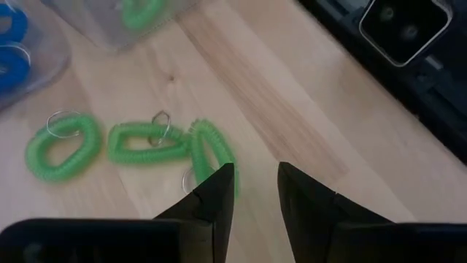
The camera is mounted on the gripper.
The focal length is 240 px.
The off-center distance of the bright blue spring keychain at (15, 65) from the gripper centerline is 0.19 m left.
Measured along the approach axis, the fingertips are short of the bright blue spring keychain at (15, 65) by 0.10 m.
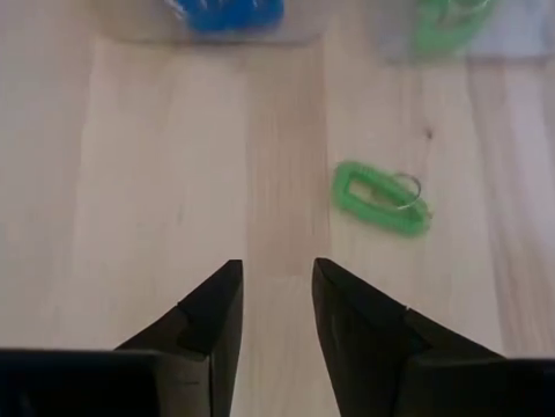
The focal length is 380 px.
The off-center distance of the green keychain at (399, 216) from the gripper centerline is 0.08 m right.
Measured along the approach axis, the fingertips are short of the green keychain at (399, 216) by 0.10 m.
